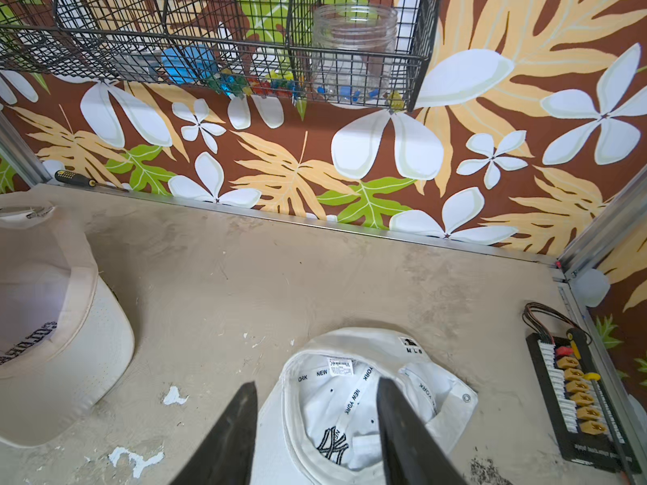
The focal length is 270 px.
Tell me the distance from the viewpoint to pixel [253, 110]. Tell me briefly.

Roughly 45.6 centimetres from the viewpoint.

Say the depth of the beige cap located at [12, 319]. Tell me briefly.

Close to 34.3 centimetres.

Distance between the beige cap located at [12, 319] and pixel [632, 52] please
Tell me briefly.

I'd say 81.7 centimetres.

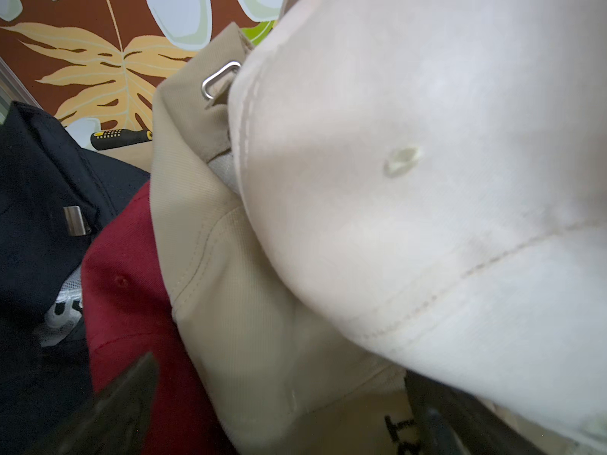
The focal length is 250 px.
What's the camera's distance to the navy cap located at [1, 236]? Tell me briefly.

It's about 17.9 centimetres away.

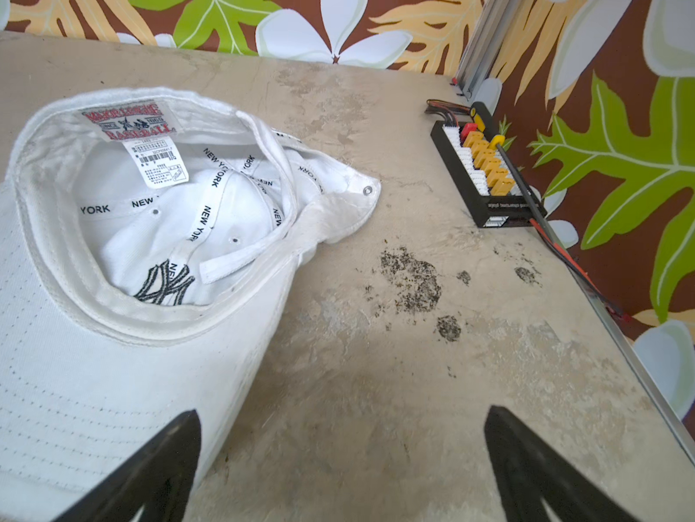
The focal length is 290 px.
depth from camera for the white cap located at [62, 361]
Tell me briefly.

16.0 centimetres from the camera.

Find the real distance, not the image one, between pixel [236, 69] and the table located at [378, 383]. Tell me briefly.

Straight line: 37.6 centimetres.

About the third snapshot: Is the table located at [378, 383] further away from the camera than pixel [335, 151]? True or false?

False

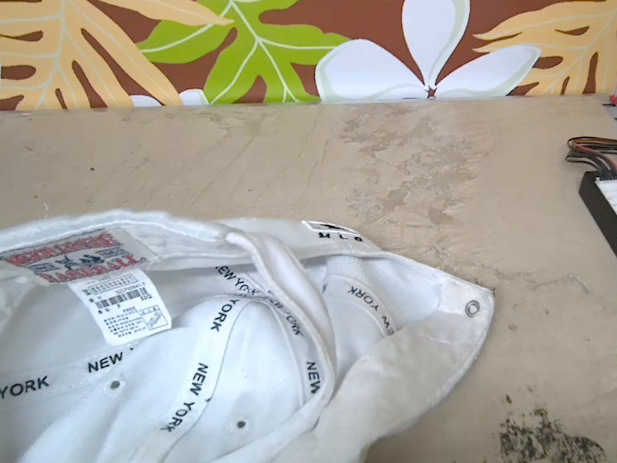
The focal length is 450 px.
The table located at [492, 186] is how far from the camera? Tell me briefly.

Roughly 31.4 centimetres from the viewpoint.

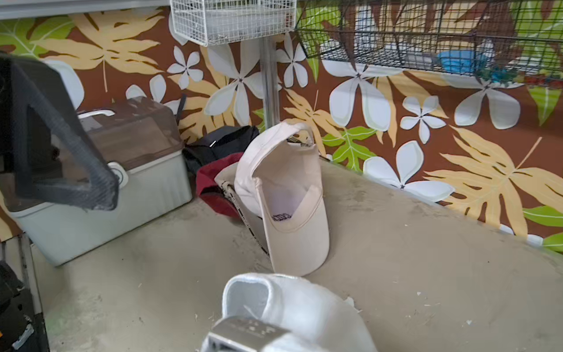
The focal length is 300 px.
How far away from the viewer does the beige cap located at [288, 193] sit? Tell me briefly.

Estimated at 60.5 centimetres.

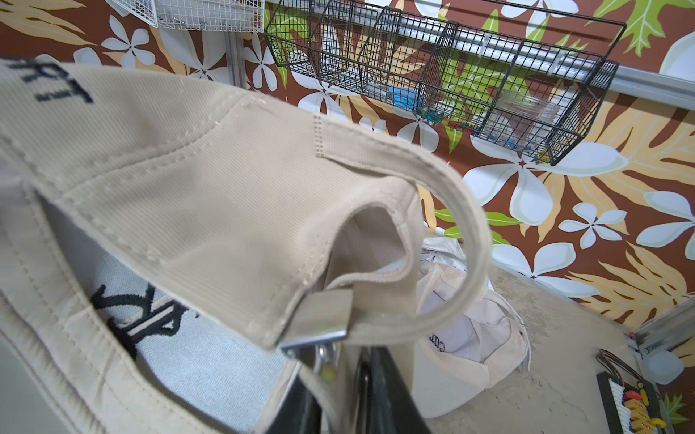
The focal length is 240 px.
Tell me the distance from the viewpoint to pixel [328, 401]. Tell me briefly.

Approximately 6.4 centimetres.

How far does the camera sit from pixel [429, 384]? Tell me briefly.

37.0 centimetres or so.

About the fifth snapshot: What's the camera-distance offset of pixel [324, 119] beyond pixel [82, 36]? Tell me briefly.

Something like 24.8 centimetres.

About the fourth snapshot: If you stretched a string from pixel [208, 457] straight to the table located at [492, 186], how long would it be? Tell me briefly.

Straight line: 23.8 centimetres.

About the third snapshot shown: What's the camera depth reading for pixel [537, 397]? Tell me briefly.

Estimated at 20.0 centimetres.

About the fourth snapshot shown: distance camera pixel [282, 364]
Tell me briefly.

21.3 centimetres, roughly.

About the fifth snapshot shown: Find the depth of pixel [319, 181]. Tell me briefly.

The camera is 59.0 centimetres from pixel [319, 181].

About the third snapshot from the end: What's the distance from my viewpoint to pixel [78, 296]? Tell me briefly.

It's 22.8 centimetres away.

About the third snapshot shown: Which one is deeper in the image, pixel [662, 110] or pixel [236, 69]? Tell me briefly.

It's pixel [236, 69].

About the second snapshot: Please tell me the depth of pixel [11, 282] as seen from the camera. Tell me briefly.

Approximately 17.3 centimetres.

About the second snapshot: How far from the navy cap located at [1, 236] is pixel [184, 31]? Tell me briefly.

I get 30.4 centimetres.

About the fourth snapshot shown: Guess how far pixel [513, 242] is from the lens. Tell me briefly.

Looks like 27.0 centimetres.

